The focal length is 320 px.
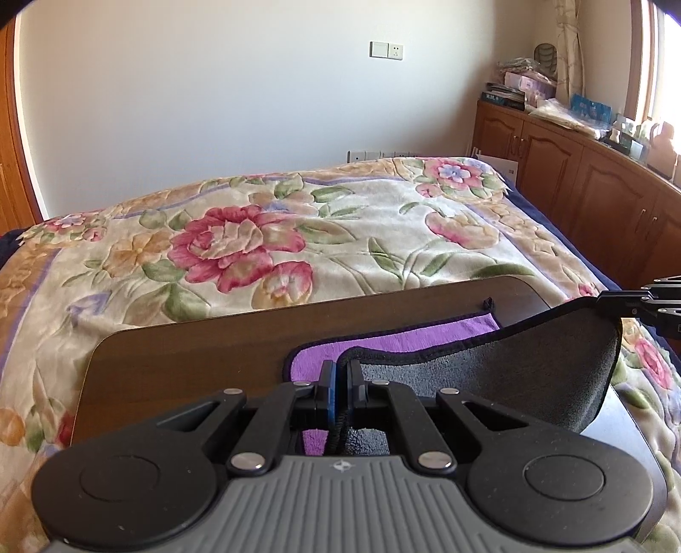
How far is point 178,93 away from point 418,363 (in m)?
1.536

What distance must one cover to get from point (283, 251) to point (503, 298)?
1.218 ft

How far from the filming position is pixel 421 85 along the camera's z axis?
1.350 meters

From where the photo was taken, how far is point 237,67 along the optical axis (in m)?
1.096

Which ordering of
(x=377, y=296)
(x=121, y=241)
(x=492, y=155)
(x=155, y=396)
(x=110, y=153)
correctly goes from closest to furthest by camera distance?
(x=155, y=396)
(x=377, y=296)
(x=121, y=241)
(x=110, y=153)
(x=492, y=155)

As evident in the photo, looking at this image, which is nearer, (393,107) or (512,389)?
(512,389)

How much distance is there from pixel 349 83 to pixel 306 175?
0.881 meters

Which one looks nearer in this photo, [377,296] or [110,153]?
[377,296]

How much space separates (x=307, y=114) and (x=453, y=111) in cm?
81.1

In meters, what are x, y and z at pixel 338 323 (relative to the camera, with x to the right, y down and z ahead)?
(-0.007, 0.035, 0.395)

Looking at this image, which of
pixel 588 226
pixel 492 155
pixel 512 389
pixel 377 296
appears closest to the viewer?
pixel 512 389

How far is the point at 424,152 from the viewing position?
1608 mm

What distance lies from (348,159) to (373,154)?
0.138m

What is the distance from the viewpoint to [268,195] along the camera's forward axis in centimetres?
70.1

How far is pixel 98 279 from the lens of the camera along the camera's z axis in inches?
18.35

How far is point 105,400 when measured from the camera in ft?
0.908

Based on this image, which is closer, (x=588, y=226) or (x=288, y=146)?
(x=588, y=226)

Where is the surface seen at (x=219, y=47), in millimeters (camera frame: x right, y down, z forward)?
(-553, -1104, 1004)

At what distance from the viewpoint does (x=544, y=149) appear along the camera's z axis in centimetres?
113.3

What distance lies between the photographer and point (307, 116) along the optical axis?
1.340 meters

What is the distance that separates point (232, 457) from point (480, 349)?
0.186 metres

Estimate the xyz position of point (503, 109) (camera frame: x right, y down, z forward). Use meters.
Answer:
(0.830, -0.968, 1.292)

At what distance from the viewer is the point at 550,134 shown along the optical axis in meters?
1.061
